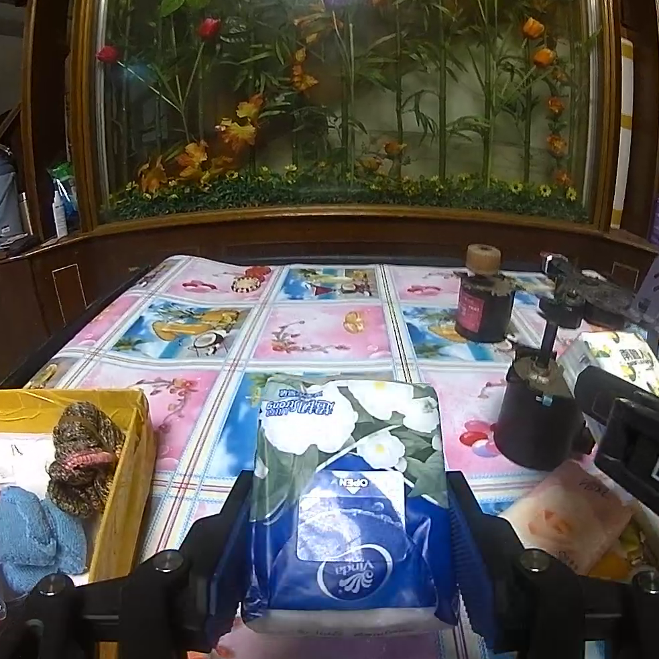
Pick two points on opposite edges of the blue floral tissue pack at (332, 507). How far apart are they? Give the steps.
True size: about 5.2 cm
Edge pixels: (251, 504), (448, 512)
Apparent size = sqrt((448 - 251)^2 + (512 - 504)^2) = 197 px
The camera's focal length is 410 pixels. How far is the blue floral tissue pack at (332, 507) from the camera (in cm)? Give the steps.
Distance = focal length * true size / apparent size = 410 * 5.2 / 197 = 10.8 cm
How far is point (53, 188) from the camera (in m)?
1.15
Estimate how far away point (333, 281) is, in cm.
55.5
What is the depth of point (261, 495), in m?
0.10
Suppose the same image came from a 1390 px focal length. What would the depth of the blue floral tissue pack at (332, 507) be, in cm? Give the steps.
Distance = focal length * true size / apparent size = 1390 * 5.2 / 197 = 36.7 cm
